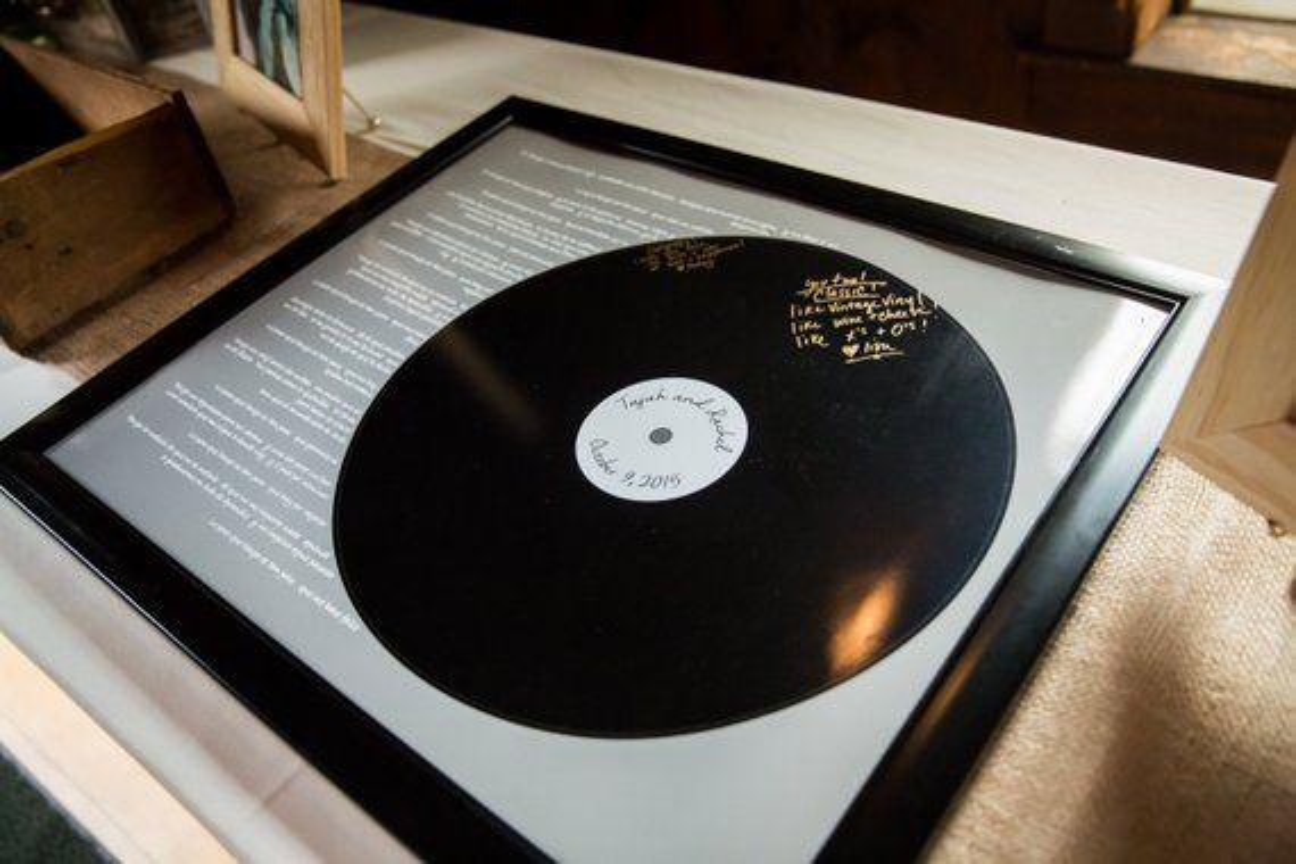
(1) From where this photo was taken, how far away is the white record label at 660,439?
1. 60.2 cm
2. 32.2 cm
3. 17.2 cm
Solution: 1
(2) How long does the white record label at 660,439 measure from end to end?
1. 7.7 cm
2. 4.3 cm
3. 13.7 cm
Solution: 1
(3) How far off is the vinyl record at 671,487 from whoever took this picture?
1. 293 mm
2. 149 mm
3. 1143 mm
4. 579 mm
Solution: 4
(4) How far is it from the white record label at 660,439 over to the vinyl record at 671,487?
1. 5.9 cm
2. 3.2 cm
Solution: 2
